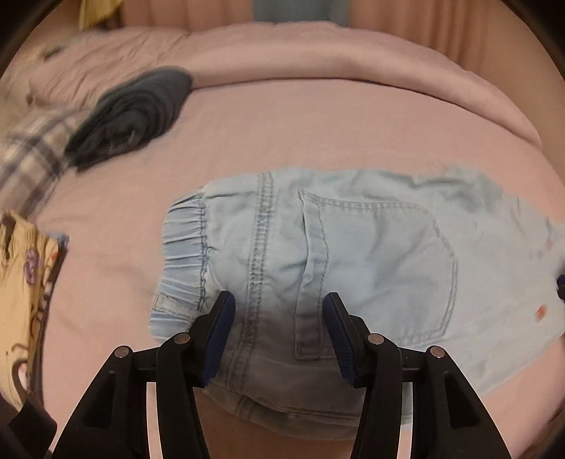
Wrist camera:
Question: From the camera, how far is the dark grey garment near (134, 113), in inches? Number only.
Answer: 7.5

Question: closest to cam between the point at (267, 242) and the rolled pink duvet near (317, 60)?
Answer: point at (267, 242)

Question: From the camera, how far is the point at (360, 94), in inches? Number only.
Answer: 11.3

